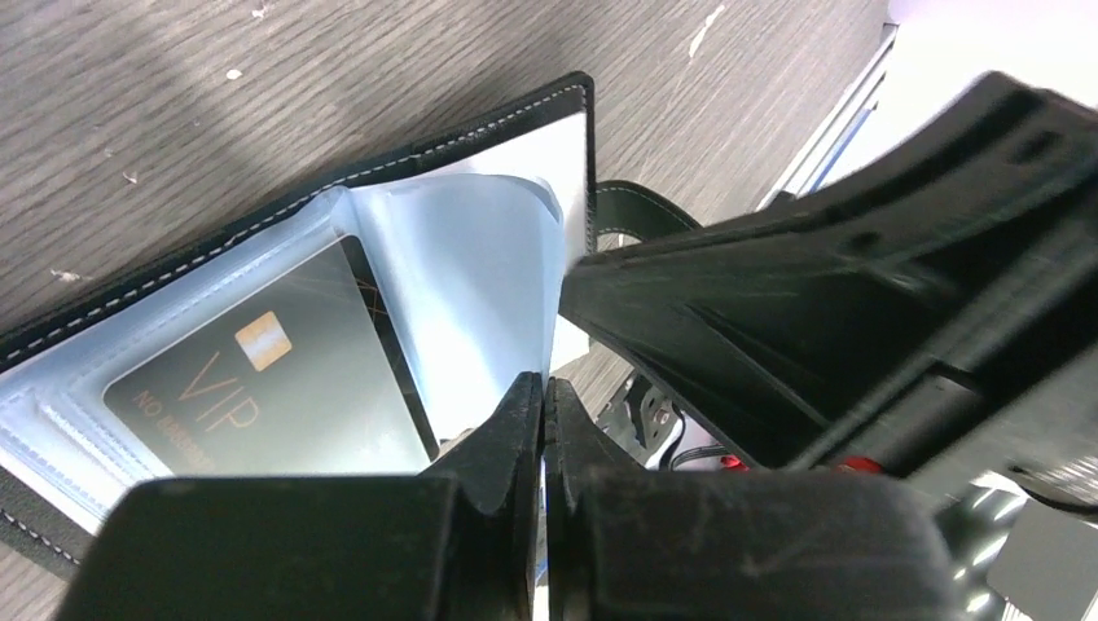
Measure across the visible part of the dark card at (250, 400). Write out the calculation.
Actual span ≈ 5.9 cm
Endpoints: (143, 442), (398, 343)
Span in pixels = √((398 - 143)² + (442 - 343)²) = 274 px
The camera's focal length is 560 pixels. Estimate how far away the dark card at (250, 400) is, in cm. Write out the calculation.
Depth = focal length · actual span / span in pixels = 560 · 5.9 / 274 = 12.1 cm
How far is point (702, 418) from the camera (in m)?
0.155
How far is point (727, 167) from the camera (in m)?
0.300
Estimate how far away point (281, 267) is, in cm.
11.7
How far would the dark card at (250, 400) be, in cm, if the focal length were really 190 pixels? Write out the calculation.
Depth = focal length · actual span / span in pixels = 190 · 5.9 / 274 = 4.1 cm
